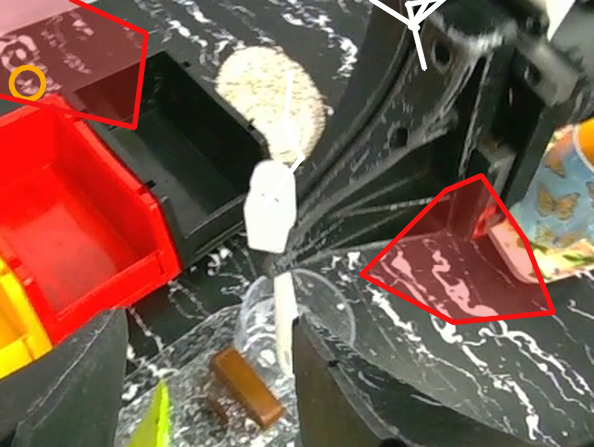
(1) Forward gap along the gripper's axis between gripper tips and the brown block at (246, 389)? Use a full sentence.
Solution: Moving straight along its axis, the tool tip reaches the level of the brown block at (246, 389) after 10.7cm.
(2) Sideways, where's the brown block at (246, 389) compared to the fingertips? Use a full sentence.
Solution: The lateral offset of the brown block at (246, 389) from the gripper fingertips is 2.3cm to the right.
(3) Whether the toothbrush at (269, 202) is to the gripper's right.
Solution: yes
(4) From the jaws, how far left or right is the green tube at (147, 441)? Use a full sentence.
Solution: I need to move sideways to line up with the green tube at (147, 441), and the move is 3.4cm to the left.
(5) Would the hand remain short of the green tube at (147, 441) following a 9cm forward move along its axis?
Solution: no
